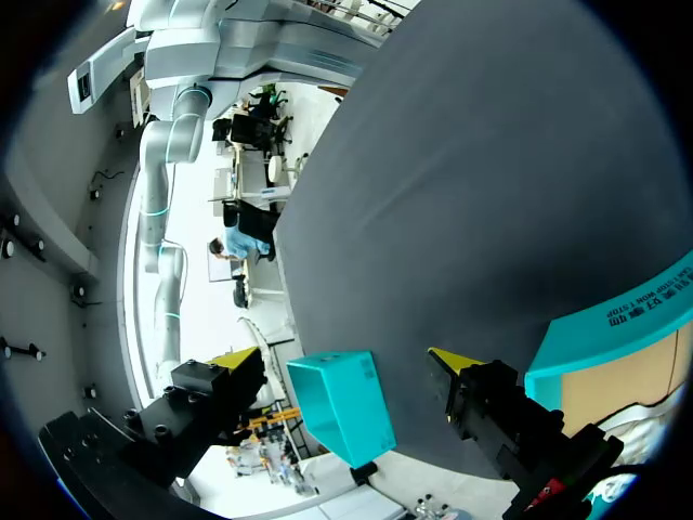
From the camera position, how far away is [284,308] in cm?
326.6

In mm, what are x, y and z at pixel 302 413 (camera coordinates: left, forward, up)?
(158, 720, -554)

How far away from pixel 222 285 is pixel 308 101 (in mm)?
2843

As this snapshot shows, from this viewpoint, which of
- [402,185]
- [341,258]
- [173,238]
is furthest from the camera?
[173,238]

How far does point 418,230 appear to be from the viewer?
0.387 metres

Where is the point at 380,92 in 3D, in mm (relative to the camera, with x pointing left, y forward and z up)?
(-81, 406, 391)

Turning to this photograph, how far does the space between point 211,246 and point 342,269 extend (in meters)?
2.371

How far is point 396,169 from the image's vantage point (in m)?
0.412

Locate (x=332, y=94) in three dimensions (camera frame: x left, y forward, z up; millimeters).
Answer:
(129, 2000, 1868)

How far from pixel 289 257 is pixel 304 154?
2145 millimetres

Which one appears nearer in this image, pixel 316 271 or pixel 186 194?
pixel 316 271

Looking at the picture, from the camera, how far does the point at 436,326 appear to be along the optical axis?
0.370m

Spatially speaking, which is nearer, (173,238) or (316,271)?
(316,271)

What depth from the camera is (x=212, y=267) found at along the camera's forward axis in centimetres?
288.6

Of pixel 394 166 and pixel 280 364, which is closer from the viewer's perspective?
pixel 394 166

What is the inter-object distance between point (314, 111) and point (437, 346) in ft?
9.661

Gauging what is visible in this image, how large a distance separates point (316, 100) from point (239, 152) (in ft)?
5.365

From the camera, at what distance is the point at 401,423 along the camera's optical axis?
459mm

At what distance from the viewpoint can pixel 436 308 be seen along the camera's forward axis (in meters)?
0.368

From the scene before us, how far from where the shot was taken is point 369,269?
1.711 feet

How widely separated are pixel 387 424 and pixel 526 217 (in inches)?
21.96

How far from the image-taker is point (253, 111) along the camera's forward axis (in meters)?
3.251

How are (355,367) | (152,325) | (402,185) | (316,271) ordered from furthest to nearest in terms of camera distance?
(152,325), (316,271), (355,367), (402,185)
